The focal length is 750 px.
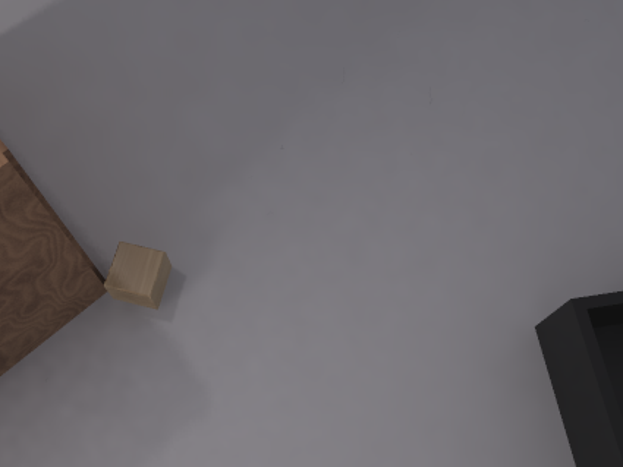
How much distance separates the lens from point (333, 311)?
22.00 inches

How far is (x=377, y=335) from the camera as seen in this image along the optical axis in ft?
1.816

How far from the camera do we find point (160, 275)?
53.6 cm

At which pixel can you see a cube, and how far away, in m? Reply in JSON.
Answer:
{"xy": [138, 275], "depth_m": 0.526}

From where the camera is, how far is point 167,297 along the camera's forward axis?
55.8 centimetres

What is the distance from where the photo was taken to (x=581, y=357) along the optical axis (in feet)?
1.605

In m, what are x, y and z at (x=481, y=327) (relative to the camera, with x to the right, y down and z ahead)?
(0.124, 0.068, 0.559)

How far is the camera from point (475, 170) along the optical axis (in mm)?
604

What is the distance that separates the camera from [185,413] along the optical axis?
52.9 centimetres

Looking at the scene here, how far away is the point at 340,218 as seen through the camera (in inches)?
23.04
